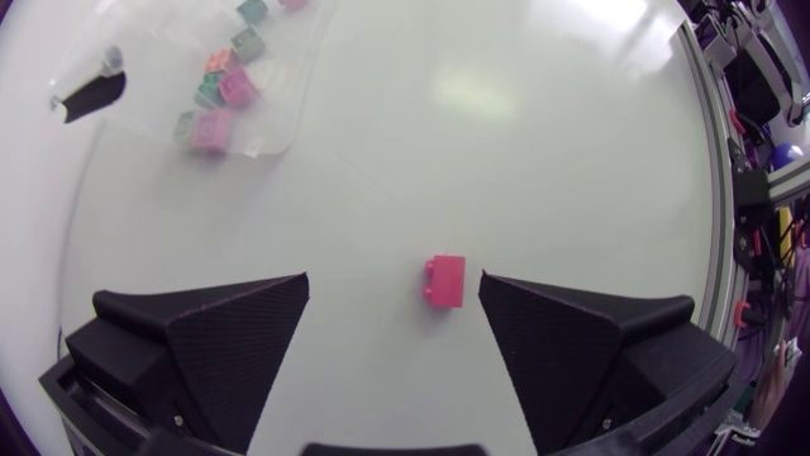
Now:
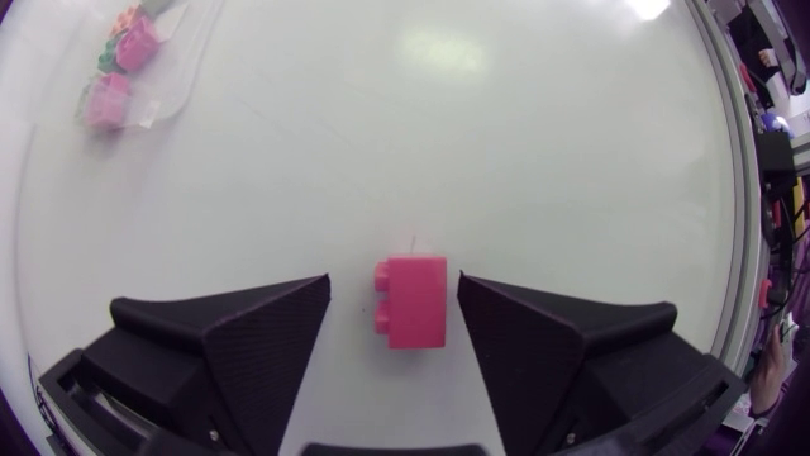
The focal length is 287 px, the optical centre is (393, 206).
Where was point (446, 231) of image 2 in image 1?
[468, 245]
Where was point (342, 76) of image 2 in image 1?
[408, 143]
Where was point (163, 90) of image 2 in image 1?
[267, 130]
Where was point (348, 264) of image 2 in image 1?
[407, 262]
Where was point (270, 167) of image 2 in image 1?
[359, 198]
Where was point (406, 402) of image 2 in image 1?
[435, 358]
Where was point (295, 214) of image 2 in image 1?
[375, 229]
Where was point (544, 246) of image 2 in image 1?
[530, 259]
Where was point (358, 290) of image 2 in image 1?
[412, 278]
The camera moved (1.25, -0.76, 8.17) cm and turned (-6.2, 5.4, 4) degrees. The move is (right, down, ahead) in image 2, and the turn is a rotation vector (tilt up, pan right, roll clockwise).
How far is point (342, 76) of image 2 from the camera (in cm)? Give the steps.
In image 1: (408, 143)
Lens distortion: too large to triangulate
Depth by eye ≈ 13.2 cm
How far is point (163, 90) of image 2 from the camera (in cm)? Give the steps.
In image 1: (267, 130)
Lens distortion: too large to triangulate
Depth by eye ≈ 13.3 cm
